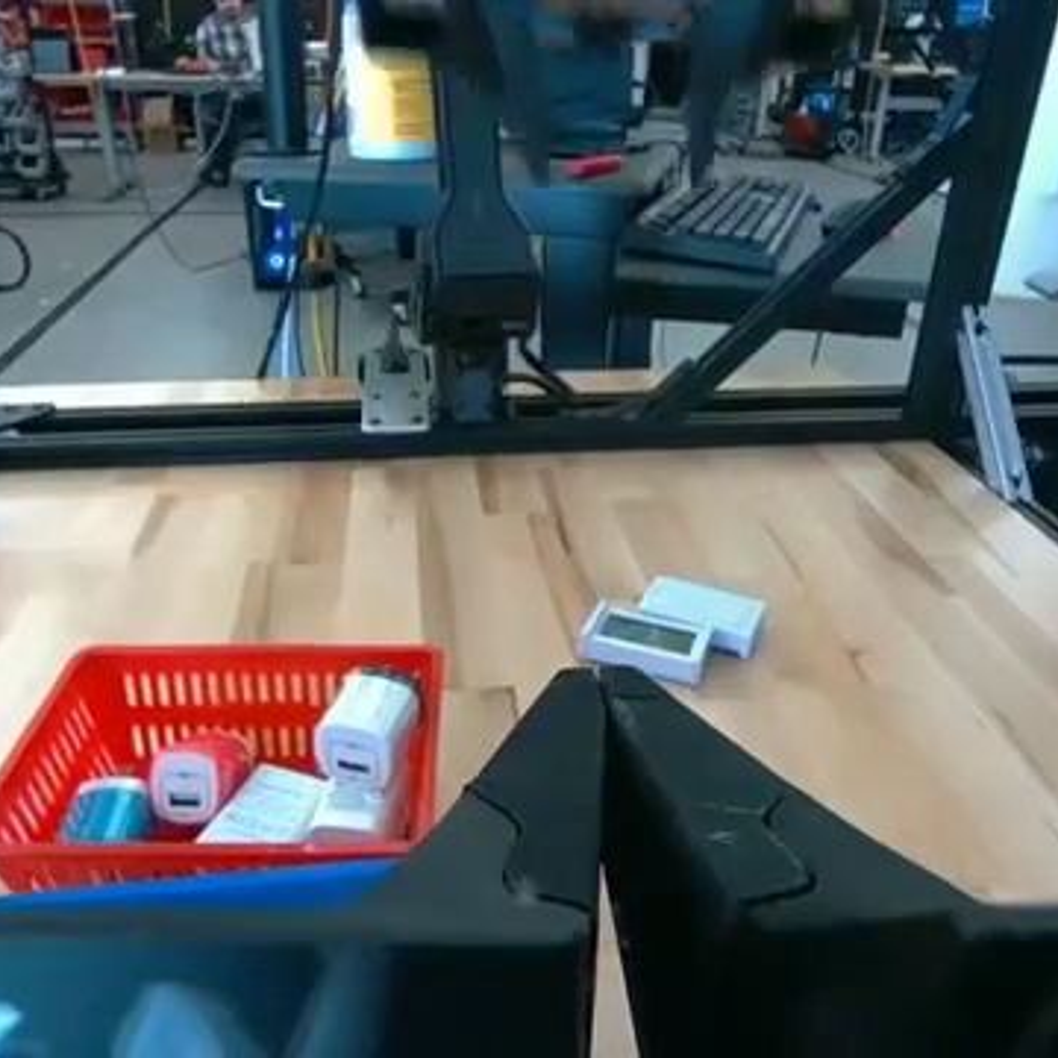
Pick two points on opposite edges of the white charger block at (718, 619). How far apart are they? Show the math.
Actual span ≈ 6.3 cm
Edges: (644, 598), (760, 632)
Span in pixels = sqrt((760 - 644)^2 + (632 - 598)^2) = 121 px
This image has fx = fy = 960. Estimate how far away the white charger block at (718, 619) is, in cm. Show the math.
Distance from the camera = focal length * actual span / span in pixels = 960 * 6.3 / 121 = 50.0 cm
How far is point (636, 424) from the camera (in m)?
0.715
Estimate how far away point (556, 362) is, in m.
1.045
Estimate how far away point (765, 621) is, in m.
0.520
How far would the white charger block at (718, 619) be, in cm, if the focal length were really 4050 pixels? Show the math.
Distance from the camera = focal length * actual span / span in pixels = 4050 * 6.3 / 121 = 210.9 cm
